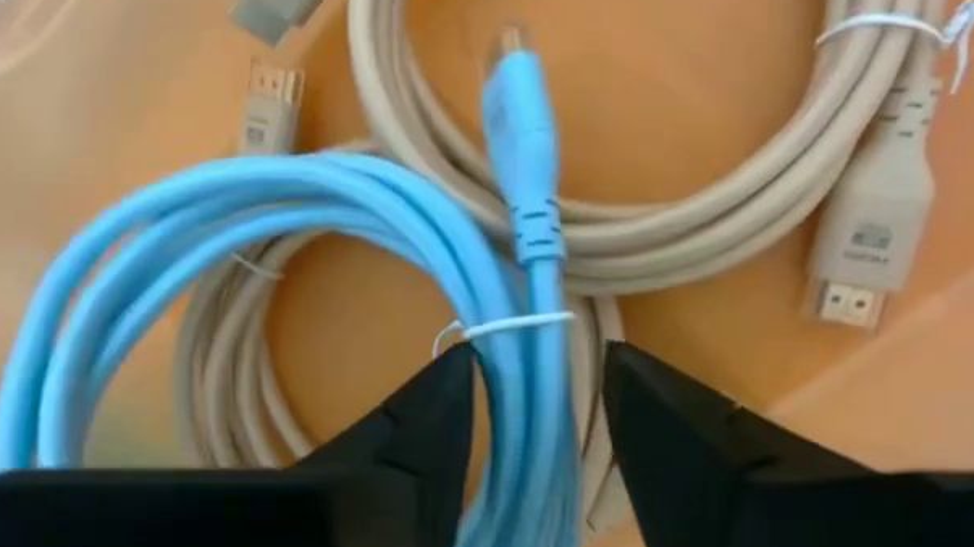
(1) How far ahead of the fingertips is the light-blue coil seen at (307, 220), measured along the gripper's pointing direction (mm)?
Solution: 22 millimetres
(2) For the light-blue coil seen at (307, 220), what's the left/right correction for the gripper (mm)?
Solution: Left: 52 millimetres
